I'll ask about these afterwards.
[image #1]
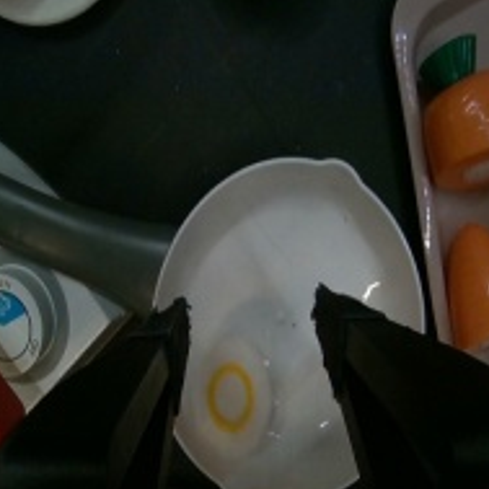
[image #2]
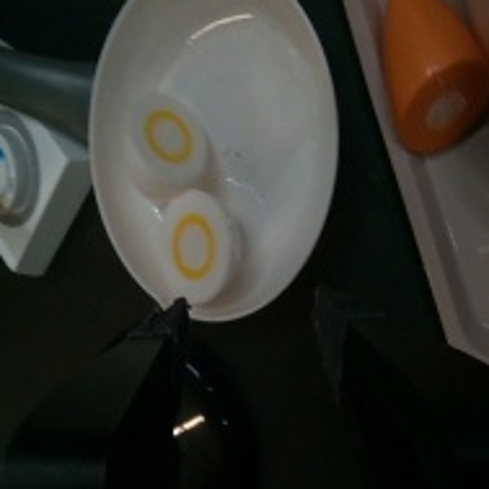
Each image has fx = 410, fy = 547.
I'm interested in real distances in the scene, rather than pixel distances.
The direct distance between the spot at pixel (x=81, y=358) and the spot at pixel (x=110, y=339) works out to 3.2 centimeters.
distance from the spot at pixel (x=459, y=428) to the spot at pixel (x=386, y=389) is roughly 2.2 centimeters
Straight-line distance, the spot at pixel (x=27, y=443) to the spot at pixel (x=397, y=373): 7.4 centimeters.
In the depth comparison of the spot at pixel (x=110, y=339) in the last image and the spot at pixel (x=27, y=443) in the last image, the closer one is the spot at pixel (x=27, y=443) in the last image.
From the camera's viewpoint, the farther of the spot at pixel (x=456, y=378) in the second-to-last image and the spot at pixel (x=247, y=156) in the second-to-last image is the spot at pixel (x=247, y=156) in the second-to-last image.
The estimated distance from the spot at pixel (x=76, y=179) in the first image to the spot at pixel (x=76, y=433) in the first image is 18.1 centimeters.
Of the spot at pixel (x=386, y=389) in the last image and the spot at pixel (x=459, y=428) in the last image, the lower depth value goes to the spot at pixel (x=459, y=428) in the last image.
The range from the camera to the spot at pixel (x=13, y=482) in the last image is 6.8 centimeters.
